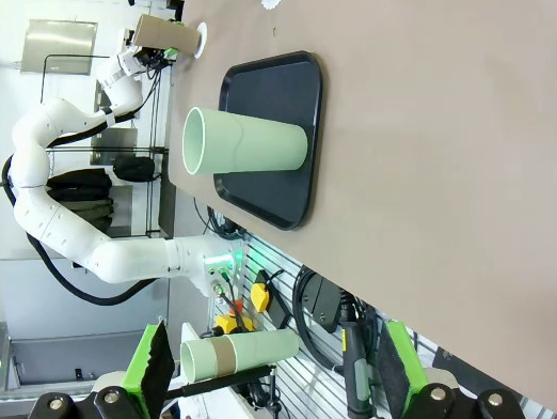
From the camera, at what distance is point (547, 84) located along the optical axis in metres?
0.252

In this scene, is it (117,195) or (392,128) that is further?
(117,195)

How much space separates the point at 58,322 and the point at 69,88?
281.7 cm

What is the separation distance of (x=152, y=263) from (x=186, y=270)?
0.101 meters

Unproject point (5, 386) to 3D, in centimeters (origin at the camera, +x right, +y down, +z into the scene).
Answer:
(-289.0, 185.1, 304.6)

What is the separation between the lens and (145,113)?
4.189 m

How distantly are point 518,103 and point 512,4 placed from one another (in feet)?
0.307

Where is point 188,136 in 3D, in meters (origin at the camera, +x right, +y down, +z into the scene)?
(-0.124, -0.102, 0.518)

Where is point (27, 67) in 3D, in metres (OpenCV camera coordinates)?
(-2.679, -1.559, 3.333)

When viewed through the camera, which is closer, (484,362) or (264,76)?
(484,362)

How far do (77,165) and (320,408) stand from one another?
4.049 m

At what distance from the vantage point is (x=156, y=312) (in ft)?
15.721

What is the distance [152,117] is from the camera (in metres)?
4.229

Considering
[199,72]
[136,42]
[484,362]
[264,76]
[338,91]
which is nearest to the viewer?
[484,362]

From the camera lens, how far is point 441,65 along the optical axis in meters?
0.345

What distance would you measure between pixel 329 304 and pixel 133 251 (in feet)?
1.691

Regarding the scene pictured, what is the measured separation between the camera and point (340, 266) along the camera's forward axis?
48.5cm

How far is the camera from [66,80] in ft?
11.820

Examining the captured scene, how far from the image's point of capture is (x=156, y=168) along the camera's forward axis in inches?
171.35

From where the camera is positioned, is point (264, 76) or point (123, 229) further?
point (123, 229)

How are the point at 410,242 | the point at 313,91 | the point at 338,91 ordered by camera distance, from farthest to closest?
the point at 313,91, the point at 338,91, the point at 410,242

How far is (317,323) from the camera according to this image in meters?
0.744

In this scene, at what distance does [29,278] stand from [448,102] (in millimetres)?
4738
